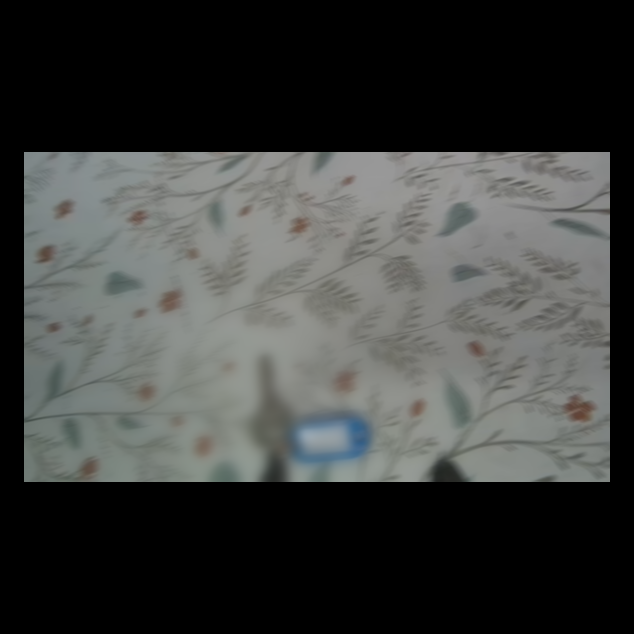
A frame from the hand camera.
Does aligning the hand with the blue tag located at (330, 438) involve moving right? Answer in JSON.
{"value": false}
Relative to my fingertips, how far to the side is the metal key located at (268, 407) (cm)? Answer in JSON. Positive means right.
{"right_cm": -5.8}
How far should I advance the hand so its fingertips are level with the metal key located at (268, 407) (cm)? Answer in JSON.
{"value_cm": 9.7}
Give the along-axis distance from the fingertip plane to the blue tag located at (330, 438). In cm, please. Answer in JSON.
{"value_cm": 8.0}
